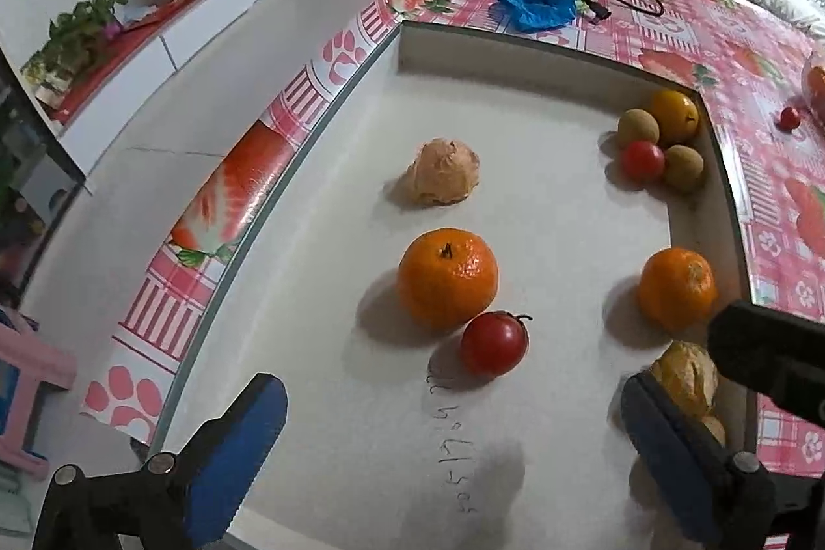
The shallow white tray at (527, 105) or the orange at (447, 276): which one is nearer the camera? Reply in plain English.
Should be the orange.

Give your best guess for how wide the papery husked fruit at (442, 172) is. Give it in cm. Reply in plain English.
Something like 3.1 cm.

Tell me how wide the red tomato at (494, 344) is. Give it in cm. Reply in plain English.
About 2.4 cm across.

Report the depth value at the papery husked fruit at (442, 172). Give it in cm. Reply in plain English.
That's 17.8 cm.

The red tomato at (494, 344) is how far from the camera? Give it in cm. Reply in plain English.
Looks like 13.6 cm.

